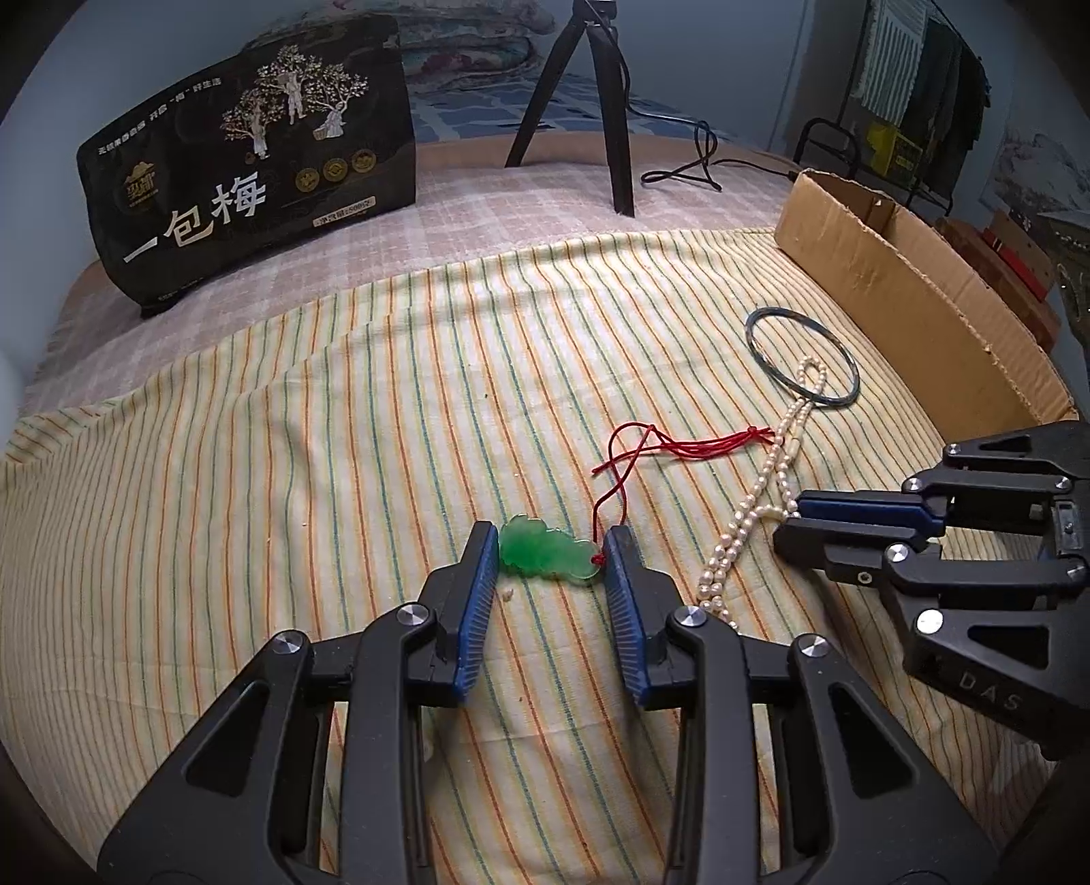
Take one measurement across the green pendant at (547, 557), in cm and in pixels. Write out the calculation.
Actual size ≈ 1.5 cm
Edges: (542, 576), (555, 529)
Apparent size = √((555 − 542)² + (576 − 529)²) = 49 px
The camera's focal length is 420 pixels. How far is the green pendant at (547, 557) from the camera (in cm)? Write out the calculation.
Depth = focal length × actual size ÷ apparent size = 420 × 1.5 ÷ 49 = 12.9 cm
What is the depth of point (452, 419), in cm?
14.8
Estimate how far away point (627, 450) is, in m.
0.145
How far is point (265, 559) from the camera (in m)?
0.110
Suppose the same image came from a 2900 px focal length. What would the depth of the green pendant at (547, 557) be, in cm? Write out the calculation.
Depth = focal length × actual size ÷ apparent size = 2900 × 1.5 ÷ 49 = 88.8 cm
